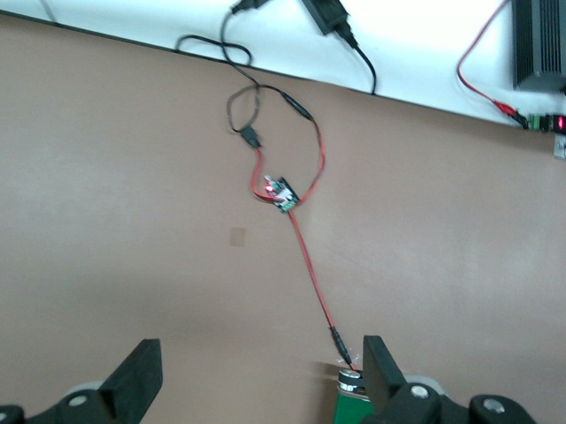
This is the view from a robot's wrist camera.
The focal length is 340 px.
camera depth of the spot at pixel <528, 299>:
21.1 inches
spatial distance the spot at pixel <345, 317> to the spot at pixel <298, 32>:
18.6 inches
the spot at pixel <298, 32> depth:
22.6 inches
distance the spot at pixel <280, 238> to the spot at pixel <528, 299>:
15.8 inches
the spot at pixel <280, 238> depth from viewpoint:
21.3 inches
